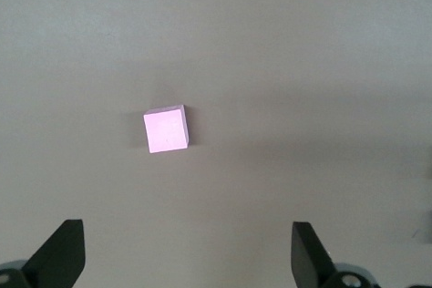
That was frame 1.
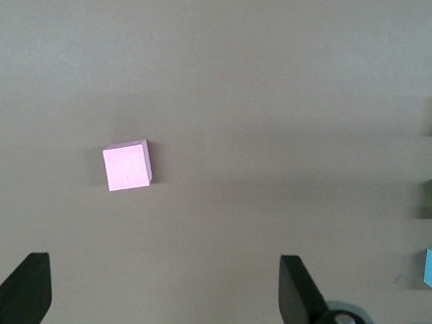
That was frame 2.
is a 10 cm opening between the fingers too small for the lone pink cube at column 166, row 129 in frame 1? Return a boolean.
false
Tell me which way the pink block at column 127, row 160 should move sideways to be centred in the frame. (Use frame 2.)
right
